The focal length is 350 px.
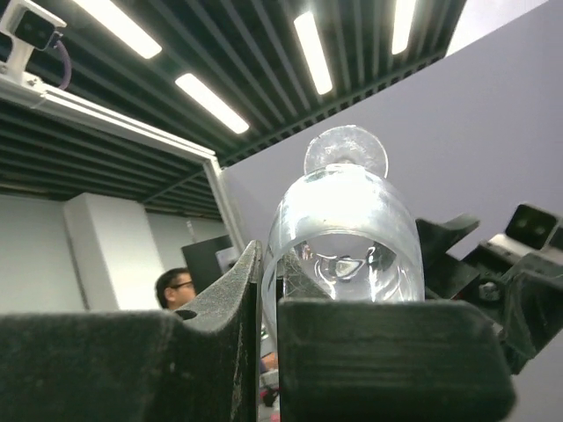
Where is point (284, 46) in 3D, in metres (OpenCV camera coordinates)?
(-0.029, -1.327, 2.812)

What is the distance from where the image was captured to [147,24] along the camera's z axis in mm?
2161

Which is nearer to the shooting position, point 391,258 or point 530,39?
point 391,258

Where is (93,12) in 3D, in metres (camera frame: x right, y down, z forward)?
(-1.021, -1.029, 1.796)

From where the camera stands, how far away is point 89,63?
227.3 cm

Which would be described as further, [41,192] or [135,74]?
[41,192]

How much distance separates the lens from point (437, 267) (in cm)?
34.5

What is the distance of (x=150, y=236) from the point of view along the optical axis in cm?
414.6

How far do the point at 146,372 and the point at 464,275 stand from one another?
0.350 metres

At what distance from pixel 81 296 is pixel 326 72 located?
3183 millimetres

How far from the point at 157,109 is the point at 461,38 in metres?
2.335

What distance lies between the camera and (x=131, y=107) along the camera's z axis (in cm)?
278.9

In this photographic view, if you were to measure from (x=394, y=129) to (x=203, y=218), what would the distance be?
4.470 m

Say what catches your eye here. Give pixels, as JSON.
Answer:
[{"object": "glass wall", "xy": [343, 229]}]

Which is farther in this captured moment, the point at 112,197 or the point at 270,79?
the point at 112,197

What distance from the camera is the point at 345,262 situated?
151mm

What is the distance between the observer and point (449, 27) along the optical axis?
3.406 metres

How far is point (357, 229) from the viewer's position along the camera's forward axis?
0.121 metres
